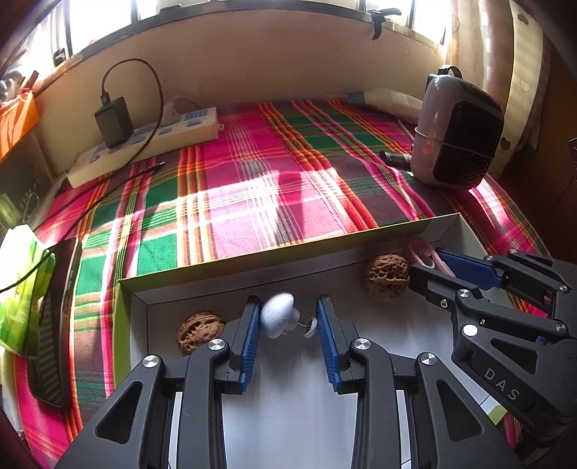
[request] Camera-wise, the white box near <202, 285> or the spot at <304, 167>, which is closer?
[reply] Depth-wise, of the white box near <202, 285> and the spot at <304, 167>, the nearer is the white box near <202, 285>.
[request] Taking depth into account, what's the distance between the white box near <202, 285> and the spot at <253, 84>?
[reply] The vector from the white box near <202, 285> to the spot at <253, 84> has a length of 371 millimeters.
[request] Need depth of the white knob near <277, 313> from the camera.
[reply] The camera sees the white knob near <277, 313> at a depth of 103 millimeters.
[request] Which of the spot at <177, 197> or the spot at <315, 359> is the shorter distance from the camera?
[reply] Of the two, the spot at <177, 197> and the spot at <315, 359>, the one nearest the camera is the spot at <315, 359>.
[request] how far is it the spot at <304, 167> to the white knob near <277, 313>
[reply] The distance from the spot at <304, 167> to the white knob near <277, 313> is 162 millimeters.
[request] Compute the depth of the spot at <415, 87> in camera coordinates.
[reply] The z-distance from the camera to the spot at <415, 87> is 370 millimeters.
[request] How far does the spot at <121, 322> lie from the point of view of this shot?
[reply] From the viewpoint of this photo, the spot at <121, 322> is 89 millimeters away.
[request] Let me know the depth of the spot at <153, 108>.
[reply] The distance between the lens and the spot at <153, 108> is 280 millimeters.
